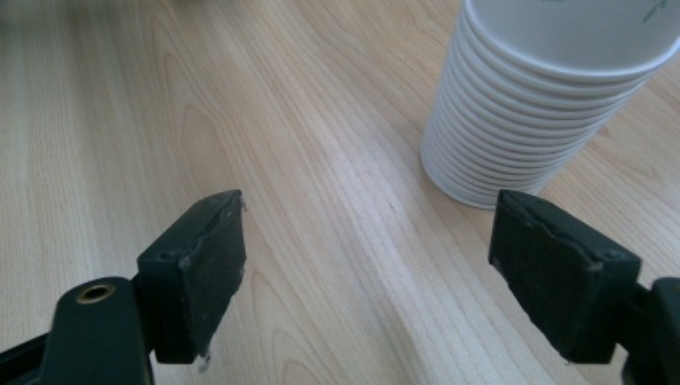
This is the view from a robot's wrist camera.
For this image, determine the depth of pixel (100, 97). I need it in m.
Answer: 0.241 meters
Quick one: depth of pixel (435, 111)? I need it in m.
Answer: 0.175 meters
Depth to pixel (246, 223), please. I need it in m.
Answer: 0.191 meters
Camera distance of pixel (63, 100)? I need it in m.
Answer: 0.240 meters
